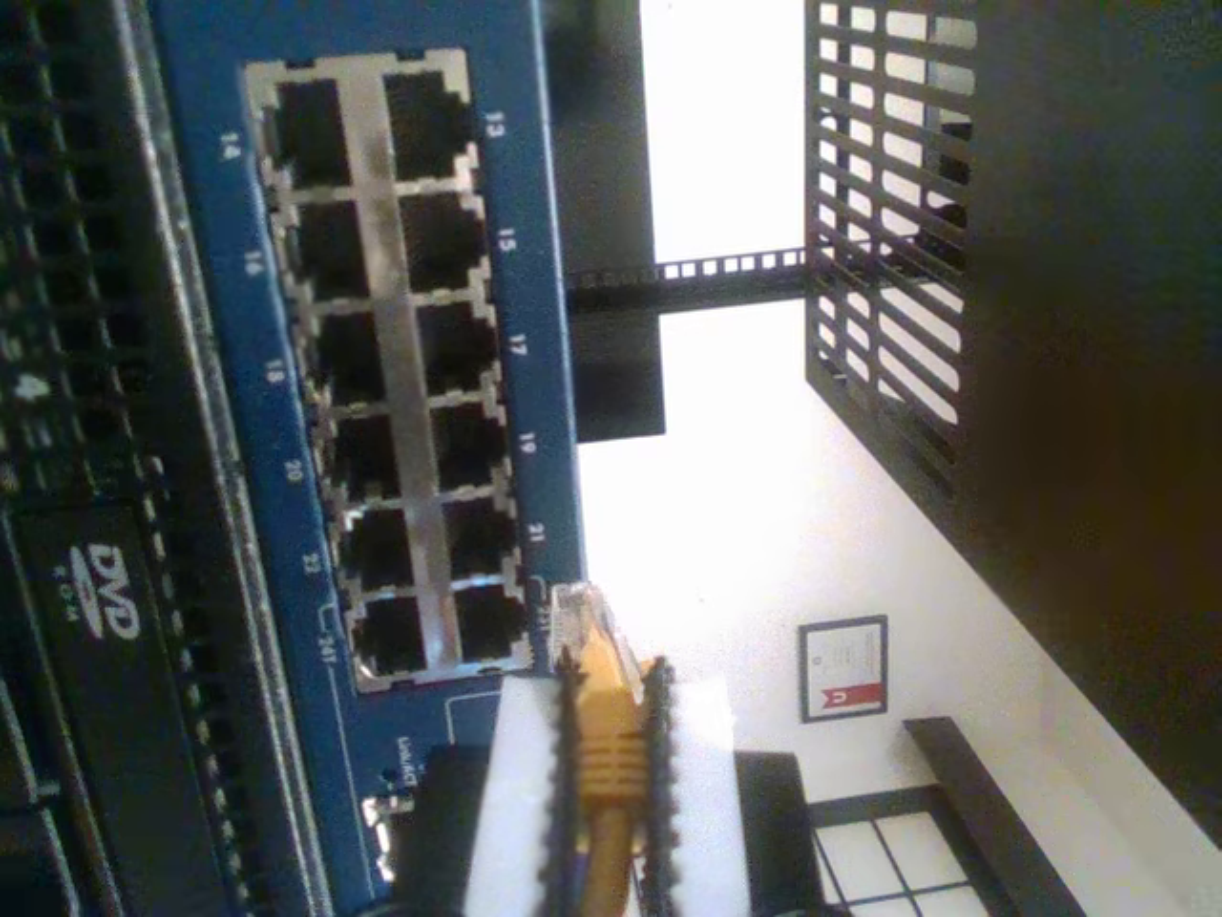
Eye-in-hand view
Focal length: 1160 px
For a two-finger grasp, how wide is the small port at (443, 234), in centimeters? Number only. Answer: 1.0
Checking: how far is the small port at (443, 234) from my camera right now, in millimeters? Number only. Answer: 148
